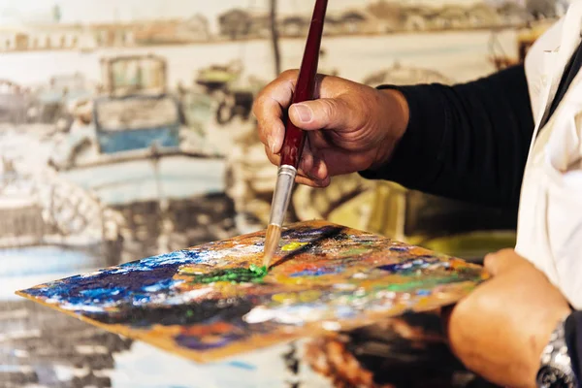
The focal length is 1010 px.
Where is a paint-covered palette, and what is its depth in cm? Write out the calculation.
Position in the image: (259, 299)
Edge pixels: (22, 295), (484, 272)
Apparent size = sqrt((484 - 22)^2 + (295 - 272)^2) = 463 px
True size ≈ 36.0 cm
Distance = focal length * true size / apparent size = 1010 * 36.0 / 463 = 78.5 cm
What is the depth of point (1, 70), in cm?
108.9
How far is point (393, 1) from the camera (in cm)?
115.1
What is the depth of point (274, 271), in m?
0.822
